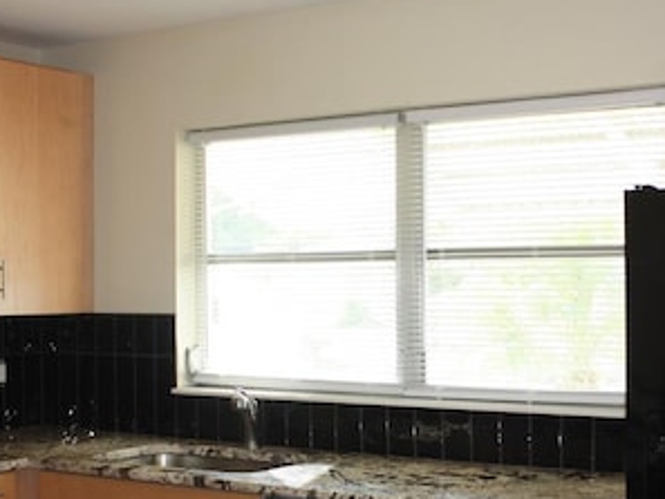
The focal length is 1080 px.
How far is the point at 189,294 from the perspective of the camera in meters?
4.25

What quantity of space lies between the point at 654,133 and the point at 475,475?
3.85 ft

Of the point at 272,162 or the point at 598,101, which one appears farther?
the point at 272,162

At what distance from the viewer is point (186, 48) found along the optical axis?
418 cm

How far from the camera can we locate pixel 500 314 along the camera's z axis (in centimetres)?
349

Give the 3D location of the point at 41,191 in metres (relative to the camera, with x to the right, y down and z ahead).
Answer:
(-1.11, -0.22, 4.22)

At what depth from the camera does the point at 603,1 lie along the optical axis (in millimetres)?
3254

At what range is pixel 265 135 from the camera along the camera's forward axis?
4008 millimetres

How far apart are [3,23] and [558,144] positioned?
2.13 m

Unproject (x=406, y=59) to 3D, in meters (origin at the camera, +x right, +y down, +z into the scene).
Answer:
(0.25, -0.63, 3.63)

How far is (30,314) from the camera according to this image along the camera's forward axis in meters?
4.24

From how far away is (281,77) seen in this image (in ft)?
12.9

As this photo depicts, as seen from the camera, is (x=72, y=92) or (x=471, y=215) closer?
(x=471, y=215)

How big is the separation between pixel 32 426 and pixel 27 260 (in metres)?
0.78

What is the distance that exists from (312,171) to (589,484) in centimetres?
152

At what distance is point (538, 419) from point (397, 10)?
1435 mm

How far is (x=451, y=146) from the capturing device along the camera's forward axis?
3594 millimetres

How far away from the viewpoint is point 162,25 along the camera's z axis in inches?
164

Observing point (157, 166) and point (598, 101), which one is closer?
point (598, 101)

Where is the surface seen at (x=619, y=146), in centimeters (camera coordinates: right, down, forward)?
(88, -32, 328)

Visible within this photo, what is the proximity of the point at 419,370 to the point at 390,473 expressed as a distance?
45 centimetres
